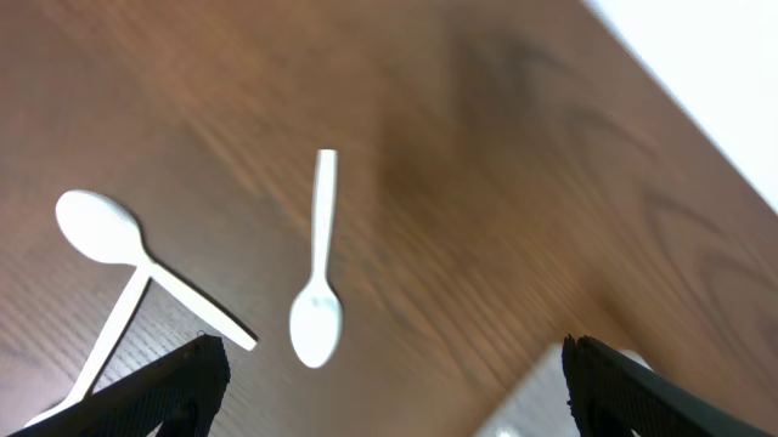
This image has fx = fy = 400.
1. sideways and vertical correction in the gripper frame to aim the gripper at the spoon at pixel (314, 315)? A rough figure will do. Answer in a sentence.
Move the gripper 6 cm to the left and 13 cm down.
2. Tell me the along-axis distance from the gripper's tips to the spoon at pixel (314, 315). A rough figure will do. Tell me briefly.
About 17 cm along the axis.
